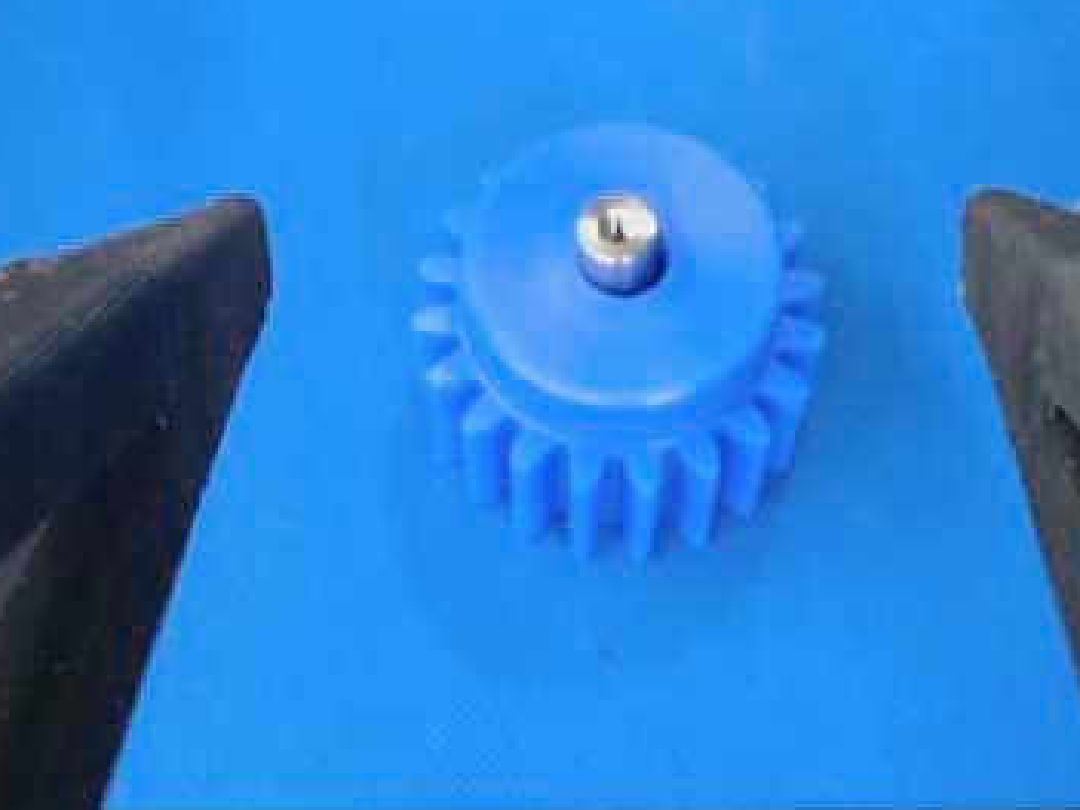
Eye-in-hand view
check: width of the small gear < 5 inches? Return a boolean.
true
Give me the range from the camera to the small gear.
The small gear sits about 11.5 inches away.
